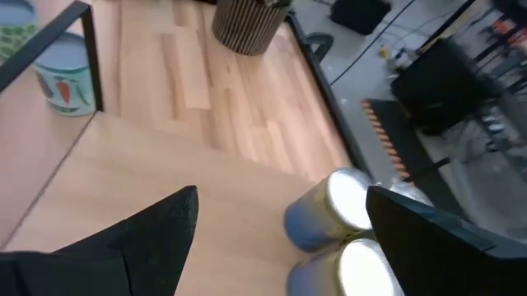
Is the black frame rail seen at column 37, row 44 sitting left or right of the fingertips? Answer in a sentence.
To reach the black frame rail seen at column 37, row 44, the hand has to go left.

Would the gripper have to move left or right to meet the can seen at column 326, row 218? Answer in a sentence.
The can seen at column 326, row 218 lies to the gripper's right.

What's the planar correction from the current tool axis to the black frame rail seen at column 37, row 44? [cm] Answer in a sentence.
To center the black frame rail seen at column 37, row 44 on the tool axis, the gripper moves 16.2 centimetres left and 6.0 centimetres up.

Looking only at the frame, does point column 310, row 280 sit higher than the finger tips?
No.

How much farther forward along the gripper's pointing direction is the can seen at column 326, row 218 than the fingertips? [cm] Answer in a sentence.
Moving straight along its axis, the tool tip reaches the level of the can seen at column 326, row 218 after 12.8 centimetres.

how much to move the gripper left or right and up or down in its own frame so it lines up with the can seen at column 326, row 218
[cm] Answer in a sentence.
Aligning the claw with the can seen at column 326, row 218 in the tool frame takes 5.4 centimetres right and 10.1 centimetres down.

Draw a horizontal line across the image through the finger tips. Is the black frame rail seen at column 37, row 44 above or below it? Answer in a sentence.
In the image, the black frame rail seen at column 37, row 44 is above the finger tips.

